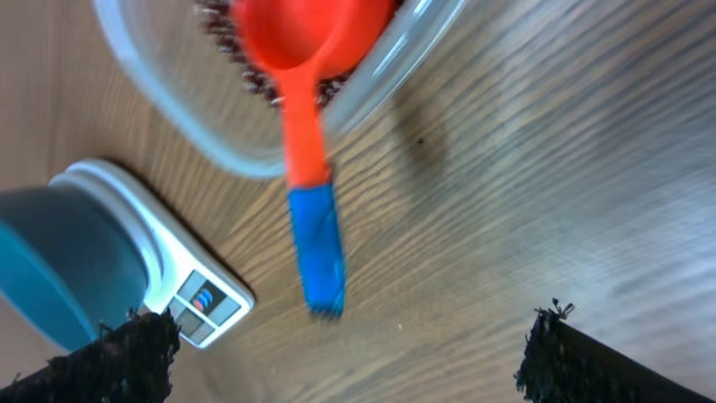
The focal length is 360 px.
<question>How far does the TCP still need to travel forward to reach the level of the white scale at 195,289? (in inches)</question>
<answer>About 8.1 in, forward only.</answer>
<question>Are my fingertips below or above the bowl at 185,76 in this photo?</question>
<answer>The fingertips appear below the bowl at 185,76 in the photo.</answer>
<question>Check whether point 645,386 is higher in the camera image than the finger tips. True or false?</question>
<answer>False.</answer>
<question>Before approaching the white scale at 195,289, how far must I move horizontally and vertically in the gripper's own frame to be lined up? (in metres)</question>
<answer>Move the gripper 0.154 m left and 0.149 m down.</answer>
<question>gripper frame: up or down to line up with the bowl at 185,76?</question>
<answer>In the gripper's frame, pointing straight at the bowl at 185,76 requires the gripper to move up.</answer>
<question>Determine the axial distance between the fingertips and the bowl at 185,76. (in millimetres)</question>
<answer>About 192 mm along the axis.</answer>
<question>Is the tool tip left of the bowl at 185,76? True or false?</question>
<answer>false</answer>
